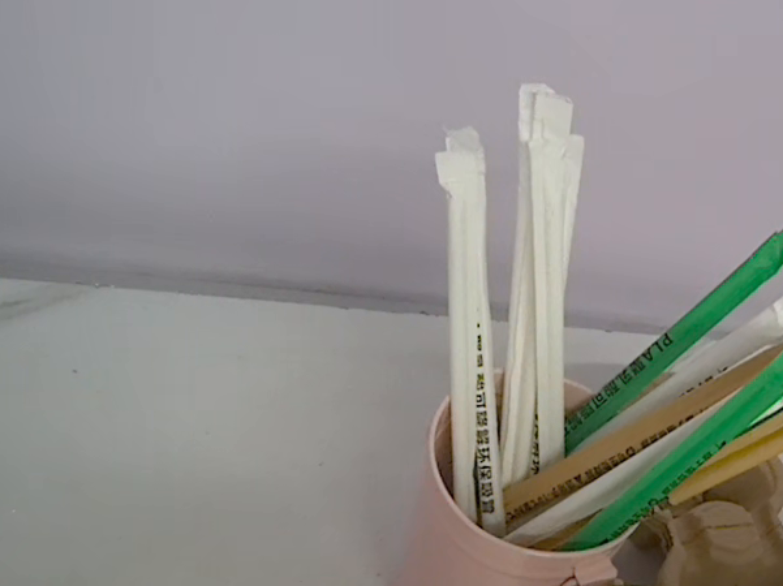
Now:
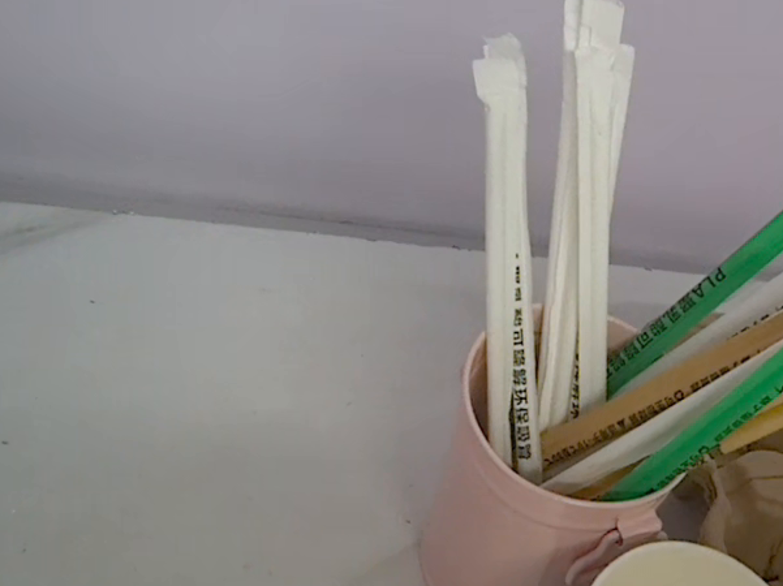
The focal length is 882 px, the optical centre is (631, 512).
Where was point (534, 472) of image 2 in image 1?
[497, 525]
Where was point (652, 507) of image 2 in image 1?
[607, 556]
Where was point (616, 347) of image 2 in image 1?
[573, 407]
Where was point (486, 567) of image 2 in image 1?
out of view
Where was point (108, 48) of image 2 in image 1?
[93, 134]
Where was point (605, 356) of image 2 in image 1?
[562, 415]
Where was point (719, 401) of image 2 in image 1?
[666, 457]
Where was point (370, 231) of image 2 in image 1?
[342, 298]
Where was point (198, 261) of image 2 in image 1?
[176, 330]
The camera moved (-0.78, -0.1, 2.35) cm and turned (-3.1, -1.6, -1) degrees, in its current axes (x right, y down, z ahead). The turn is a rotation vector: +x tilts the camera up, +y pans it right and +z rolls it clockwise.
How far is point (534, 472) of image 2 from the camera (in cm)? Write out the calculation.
In image 1: (497, 525)
Lens distortion: small
Corrected for the turn = (497, 525) rotated by (3.1, 1.6, 1) degrees = (522, 475)
Shift in x = 522 - 534 = -12 px
Pixels from centre = 522 - 631 = -109 px
Depth = (focal length * move right - pixels from centre * move ahead) / shift = (882 * (-0.78) - (-109) * 2.35) / (-12) = (-687.96 - (-256.15)) / (-12) = -431.81 / (-12) = 36.0 cm
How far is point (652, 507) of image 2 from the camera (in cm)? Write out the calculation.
In image 1: (607, 556)
Lens distortion: small
Corrected for the turn = (607, 556) rotated by (3.1, 1.6, 1) degrees = (631, 508)
Shift in x = 631 - 652 = -21 px
Pixels from centre = 631 - 631 = 0 px
Depth = (focal length * move right - pixels from centre * move ahead) / shift = (882 * (-0.78) - 0 * 2.35) / (-21) = (-687.96 - 0) / (-21) = -687.96 / (-21) = 32.8 cm
